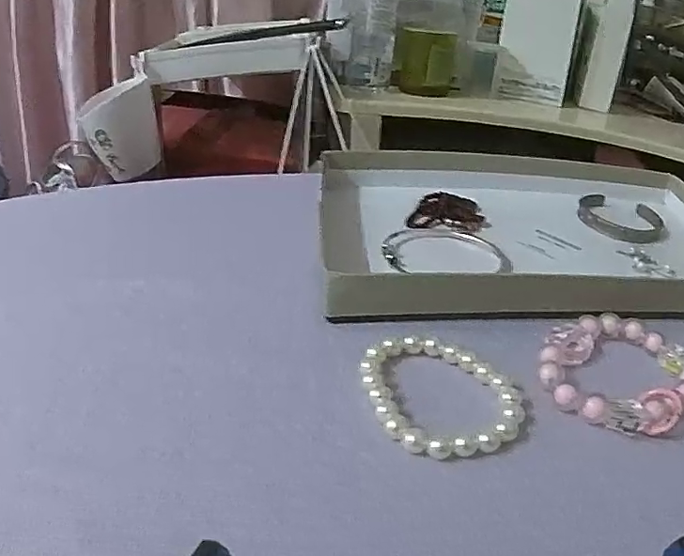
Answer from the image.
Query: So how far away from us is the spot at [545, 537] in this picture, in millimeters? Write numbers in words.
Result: one hundred seventy-one millimetres
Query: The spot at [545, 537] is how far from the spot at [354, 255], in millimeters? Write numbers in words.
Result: two hundred four millimetres
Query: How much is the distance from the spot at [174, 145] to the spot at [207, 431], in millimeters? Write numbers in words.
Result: five hundred eighty-four millimetres
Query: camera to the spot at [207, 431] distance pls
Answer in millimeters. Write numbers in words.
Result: two hundred twenty millimetres
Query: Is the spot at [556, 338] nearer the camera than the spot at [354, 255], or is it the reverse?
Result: the spot at [556, 338]
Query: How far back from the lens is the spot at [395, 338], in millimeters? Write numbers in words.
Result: two hundred sixty-three millimetres
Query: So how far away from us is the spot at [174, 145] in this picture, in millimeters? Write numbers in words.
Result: seven hundred twenty-six millimetres
